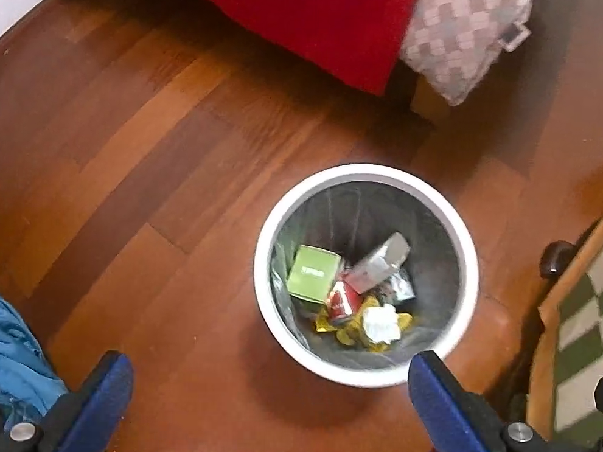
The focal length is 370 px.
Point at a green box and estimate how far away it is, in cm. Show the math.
Pixel: (313, 272)
Edges: (305, 301), (322, 249)
Size in pixels = sqrt((322 - 305)^2 + (301 - 249)^2) = 55 px
Physical size ≈ 7.0 cm
Depth = focal length * physical size / size in pixels = 370 * 7.0 / 55 = 47.1 cm
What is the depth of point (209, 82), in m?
0.80
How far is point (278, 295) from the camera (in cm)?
39.3
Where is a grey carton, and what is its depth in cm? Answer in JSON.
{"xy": [379, 263], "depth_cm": 47.7}
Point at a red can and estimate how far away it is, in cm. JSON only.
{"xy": [341, 302], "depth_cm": 53.3}
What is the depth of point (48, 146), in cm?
79.0
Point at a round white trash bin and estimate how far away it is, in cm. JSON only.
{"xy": [463, 299], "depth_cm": 35.0}
